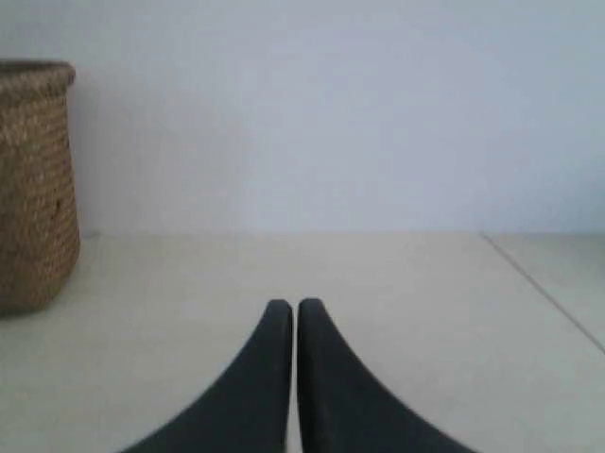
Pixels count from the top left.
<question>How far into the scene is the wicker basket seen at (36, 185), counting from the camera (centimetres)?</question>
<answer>Around 47.4 centimetres.</answer>
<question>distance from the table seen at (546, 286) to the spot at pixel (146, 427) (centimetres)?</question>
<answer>About 48.9 centimetres, straight-line.</answer>
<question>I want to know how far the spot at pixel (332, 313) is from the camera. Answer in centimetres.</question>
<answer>Close to 52.3 centimetres.</answer>
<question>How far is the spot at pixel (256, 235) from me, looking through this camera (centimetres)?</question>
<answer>Roughly 69.6 centimetres.</answer>
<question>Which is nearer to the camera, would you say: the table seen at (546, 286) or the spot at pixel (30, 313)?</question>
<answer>Pretty sure it's the spot at pixel (30, 313).</answer>
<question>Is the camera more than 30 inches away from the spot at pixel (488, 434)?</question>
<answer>nope</answer>
